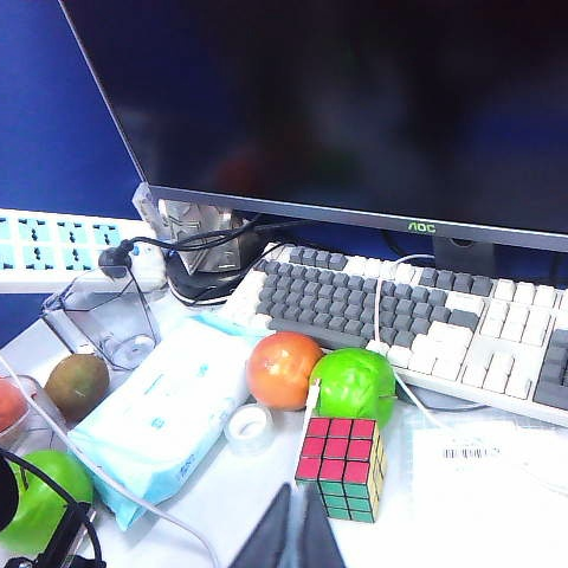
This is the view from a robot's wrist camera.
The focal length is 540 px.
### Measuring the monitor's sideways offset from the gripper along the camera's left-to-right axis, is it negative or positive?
Positive

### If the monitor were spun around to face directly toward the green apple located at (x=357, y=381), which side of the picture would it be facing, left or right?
Left

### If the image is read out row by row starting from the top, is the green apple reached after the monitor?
Yes

